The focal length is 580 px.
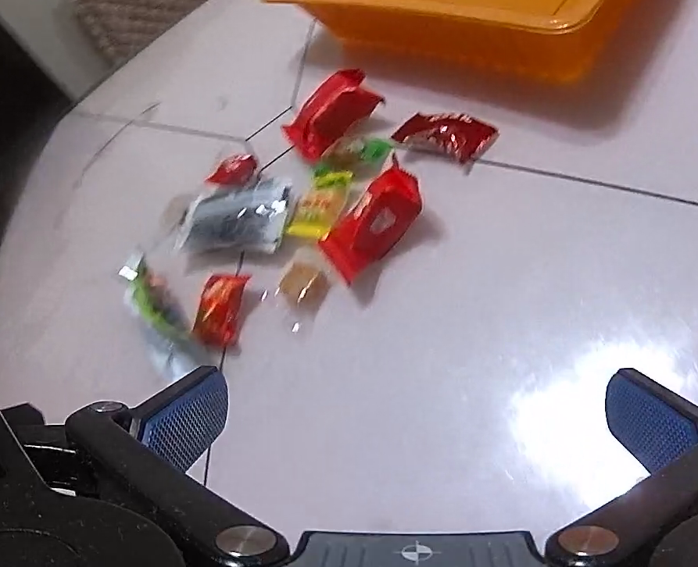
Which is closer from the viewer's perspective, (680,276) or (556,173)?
(680,276)

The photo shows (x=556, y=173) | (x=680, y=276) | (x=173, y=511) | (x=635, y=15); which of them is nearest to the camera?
(x=173, y=511)

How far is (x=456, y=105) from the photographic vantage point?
1.151 ft

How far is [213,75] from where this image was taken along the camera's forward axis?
0.53 meters

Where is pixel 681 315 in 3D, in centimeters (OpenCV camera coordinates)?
(14.2, 1.6, 22.1)

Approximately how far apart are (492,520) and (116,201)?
1.355ft

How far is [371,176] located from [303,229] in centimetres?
5.3

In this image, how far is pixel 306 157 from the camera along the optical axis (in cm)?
36.5

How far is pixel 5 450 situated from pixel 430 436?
0.20 metres

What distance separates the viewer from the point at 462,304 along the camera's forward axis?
0.28m

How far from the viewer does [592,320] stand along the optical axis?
0.24 m

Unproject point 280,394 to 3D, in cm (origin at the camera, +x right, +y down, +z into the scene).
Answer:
(-3.6, 5.8, 30.2)

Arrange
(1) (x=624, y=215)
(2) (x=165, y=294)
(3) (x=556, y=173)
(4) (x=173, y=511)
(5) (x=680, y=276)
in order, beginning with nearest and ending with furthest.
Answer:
(4) (x=173, y=511) → (5) (x=680, y=276) → (1) (x=624, y=215) → (3) (x=556, y=173) → (2) (x=165, y=294)

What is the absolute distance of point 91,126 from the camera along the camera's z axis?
61.5 cm

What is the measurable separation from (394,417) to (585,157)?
6.55 inches

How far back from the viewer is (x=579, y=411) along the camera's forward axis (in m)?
0.23

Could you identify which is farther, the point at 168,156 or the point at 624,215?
the point at 168,156

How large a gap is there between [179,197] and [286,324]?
17.6 centimetres

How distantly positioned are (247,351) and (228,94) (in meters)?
0.26

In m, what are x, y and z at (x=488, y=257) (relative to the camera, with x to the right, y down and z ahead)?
(0.069, -0.013, 0.284)

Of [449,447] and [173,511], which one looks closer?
[173,511]

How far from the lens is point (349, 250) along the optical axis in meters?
0.30

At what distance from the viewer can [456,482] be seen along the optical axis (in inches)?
9.29
